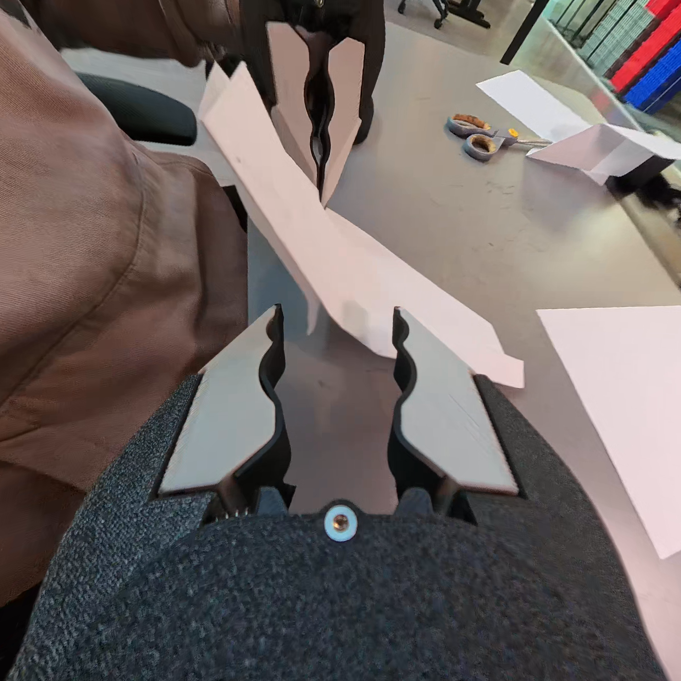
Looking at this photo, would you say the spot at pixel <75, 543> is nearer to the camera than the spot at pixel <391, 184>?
yes
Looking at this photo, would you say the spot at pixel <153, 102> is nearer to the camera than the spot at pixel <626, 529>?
no
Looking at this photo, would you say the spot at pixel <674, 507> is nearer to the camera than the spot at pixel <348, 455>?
no
